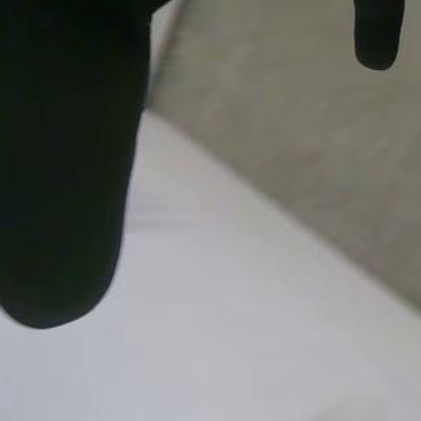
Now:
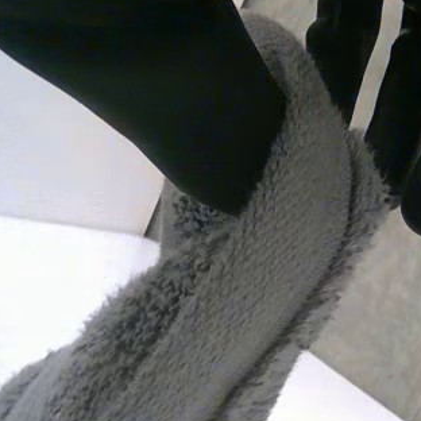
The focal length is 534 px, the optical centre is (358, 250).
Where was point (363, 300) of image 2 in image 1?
[356, 176]
